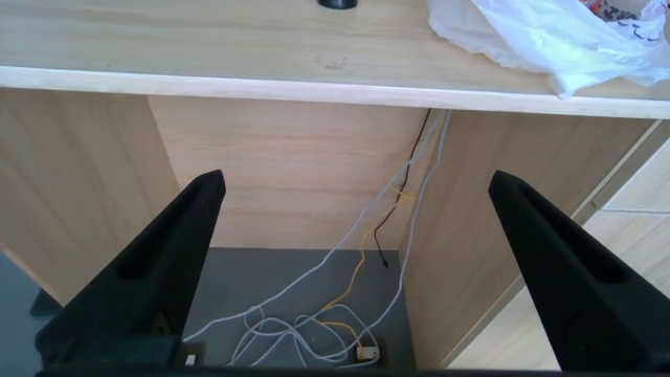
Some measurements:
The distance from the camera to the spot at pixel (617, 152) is 418 mm.
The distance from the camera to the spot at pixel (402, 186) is 1096 mm.
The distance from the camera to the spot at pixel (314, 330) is 1143 mm.
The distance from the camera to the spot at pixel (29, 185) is 542 mm.
